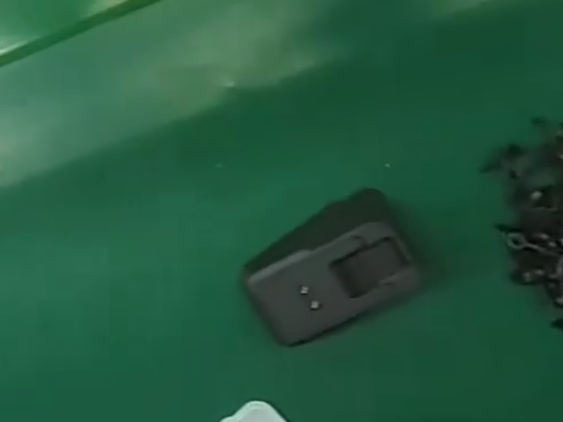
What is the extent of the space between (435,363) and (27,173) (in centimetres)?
19.7

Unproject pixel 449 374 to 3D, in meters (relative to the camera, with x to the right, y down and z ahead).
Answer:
(0.069, 0.072, 0.320)

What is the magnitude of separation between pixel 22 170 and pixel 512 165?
203 mm

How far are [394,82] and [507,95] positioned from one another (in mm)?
46

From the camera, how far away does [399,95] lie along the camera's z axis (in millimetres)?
327

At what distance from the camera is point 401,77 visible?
328mm

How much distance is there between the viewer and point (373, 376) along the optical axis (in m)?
0.32

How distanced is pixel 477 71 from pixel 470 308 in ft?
0.34

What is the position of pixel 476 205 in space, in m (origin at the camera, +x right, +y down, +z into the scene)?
(0.081, -0.002, 0.326)

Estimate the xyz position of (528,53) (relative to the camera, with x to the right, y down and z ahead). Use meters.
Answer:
(0.099, -0.065, 0.321)

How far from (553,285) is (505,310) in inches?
0.98

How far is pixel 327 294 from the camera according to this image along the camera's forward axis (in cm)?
27.6

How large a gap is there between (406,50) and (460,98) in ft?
0.10

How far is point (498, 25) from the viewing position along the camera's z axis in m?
0.32

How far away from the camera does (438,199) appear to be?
1.075 feet

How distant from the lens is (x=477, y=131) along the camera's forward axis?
1.072ft

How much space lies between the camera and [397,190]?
32.8cm

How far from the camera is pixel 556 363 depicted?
0.33 metres
